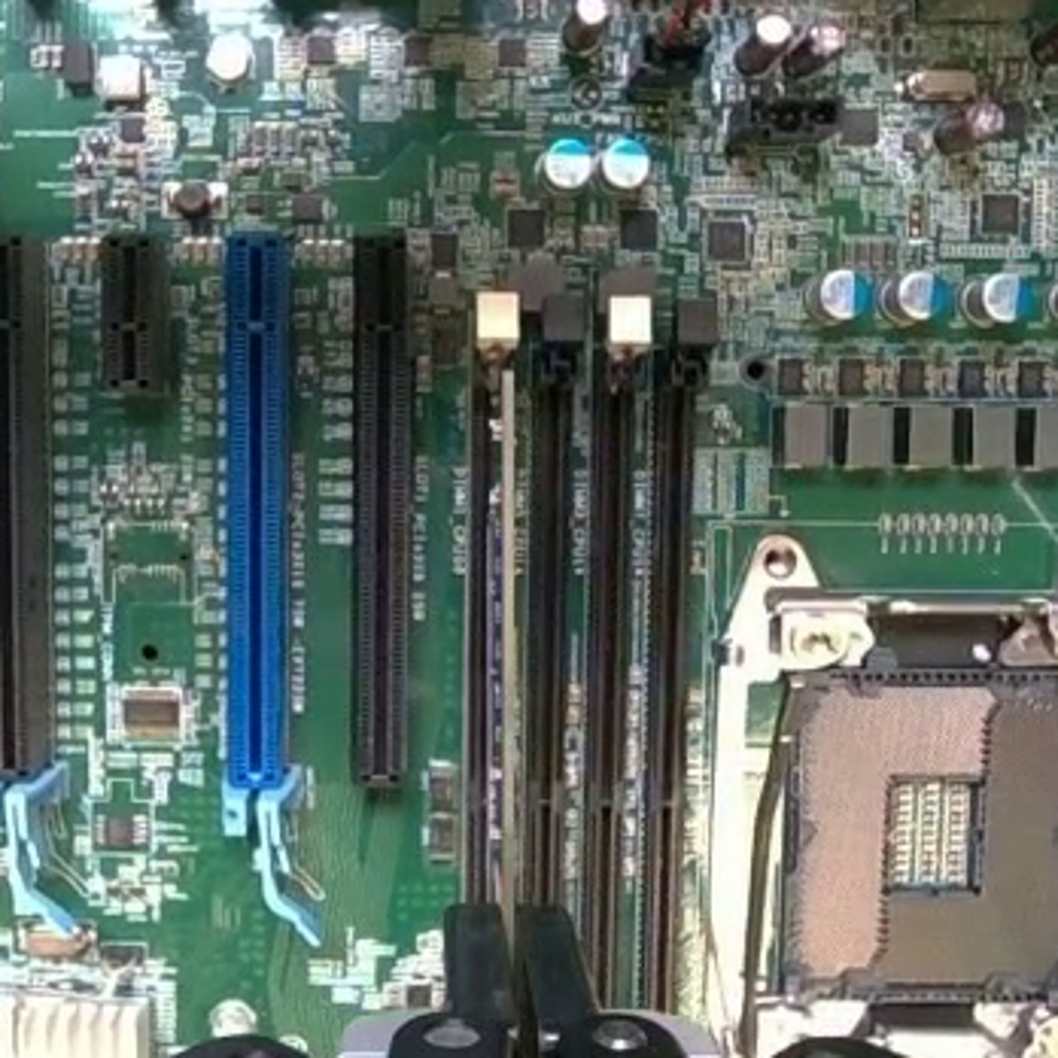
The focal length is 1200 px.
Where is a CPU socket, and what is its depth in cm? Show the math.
Pixel: (934, 831)
Edges: (923, 995), (933, 685)
Size in pixels = sqrt((933 - 923)^2 + (995 - 685)^2) = 310 px
Actual size: about 5.5 cm
Distance = focal length * actual size / size in pixels = 1200 * 5.5 / 310 = 21.3 cm
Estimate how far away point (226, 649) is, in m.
0.201
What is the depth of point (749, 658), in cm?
20.6
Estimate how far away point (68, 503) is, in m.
0.206
